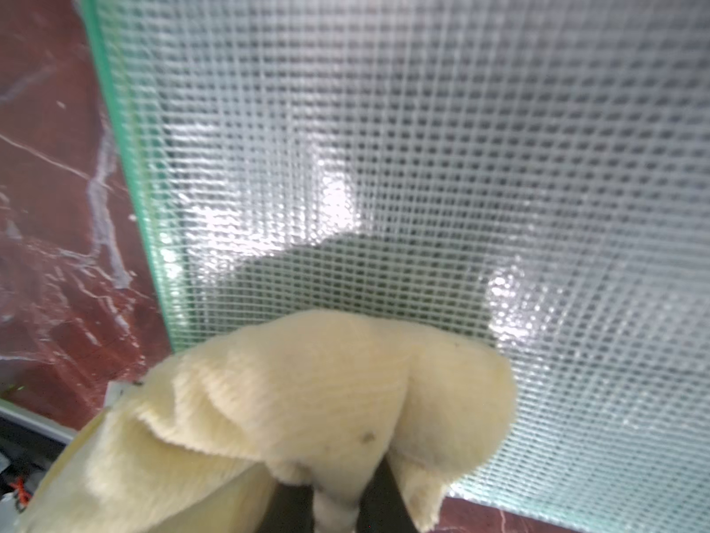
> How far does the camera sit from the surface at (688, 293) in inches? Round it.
about 3 inches
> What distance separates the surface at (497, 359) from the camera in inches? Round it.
about 3 inches
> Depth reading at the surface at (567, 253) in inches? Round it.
about 3 inches
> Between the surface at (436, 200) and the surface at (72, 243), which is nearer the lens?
the surface at (436, 200)
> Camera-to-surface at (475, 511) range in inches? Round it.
about 5 inches
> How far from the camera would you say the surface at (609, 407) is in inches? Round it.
about 4 inches
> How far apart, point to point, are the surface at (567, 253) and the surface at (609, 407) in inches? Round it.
about 2 inches
